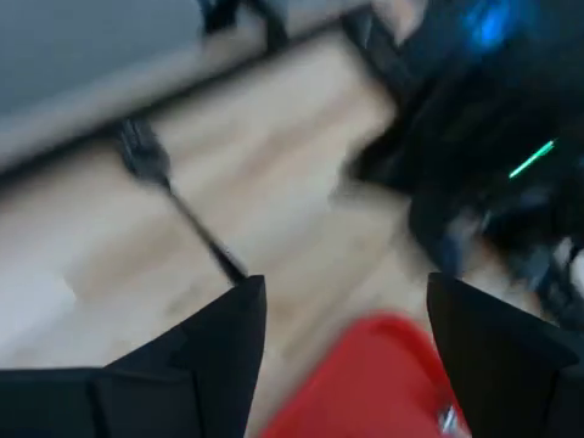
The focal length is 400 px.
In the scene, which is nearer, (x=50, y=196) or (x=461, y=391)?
(x=461, y=391)

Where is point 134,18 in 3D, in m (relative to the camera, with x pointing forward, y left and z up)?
(0.418, 0.164, 0.208)

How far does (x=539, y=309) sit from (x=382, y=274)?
26.2 centimetres

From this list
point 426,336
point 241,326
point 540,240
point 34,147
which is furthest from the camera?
point 540,240

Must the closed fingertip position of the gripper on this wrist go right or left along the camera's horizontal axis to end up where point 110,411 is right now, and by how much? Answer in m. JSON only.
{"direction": "left", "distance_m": 0.033}

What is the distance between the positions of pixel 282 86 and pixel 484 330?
40.4 cm

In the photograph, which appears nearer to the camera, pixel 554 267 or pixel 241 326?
pixel 241 326

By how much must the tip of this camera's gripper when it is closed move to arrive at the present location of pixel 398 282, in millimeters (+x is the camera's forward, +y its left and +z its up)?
(322, -103, -51)

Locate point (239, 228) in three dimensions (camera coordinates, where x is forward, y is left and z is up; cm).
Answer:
(37.1, 4.9, -0.9)

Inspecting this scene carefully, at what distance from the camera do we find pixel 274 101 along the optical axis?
1.409 ft

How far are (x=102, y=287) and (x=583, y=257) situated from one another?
659 mm

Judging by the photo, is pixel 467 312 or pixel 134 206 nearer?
pixel 467 312

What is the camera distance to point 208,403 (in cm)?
6.4

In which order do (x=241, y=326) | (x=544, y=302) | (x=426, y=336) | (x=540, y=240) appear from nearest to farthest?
(x=241, y=326) → (x=426, y=336) → (x=540, y=240) → (x=544, y=302)

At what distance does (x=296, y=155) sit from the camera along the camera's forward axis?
42.2 centimetres

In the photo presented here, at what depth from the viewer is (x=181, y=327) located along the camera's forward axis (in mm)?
74

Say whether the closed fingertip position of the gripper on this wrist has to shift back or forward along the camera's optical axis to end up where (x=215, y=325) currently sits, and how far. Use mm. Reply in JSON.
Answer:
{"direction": "back", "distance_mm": 35}

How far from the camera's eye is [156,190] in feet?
1.14

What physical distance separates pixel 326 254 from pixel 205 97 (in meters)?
0.20

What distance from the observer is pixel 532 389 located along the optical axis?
6.2cm

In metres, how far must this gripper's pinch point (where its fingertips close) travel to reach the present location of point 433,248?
0.10

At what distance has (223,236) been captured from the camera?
36.2cm

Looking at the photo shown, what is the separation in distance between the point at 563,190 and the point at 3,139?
21.50 inches

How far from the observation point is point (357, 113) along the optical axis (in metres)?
0.47

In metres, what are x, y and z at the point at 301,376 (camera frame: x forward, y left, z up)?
(0.355, -0.008, -0.143)

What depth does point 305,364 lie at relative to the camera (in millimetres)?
360

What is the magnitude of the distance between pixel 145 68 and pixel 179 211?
0.462ft
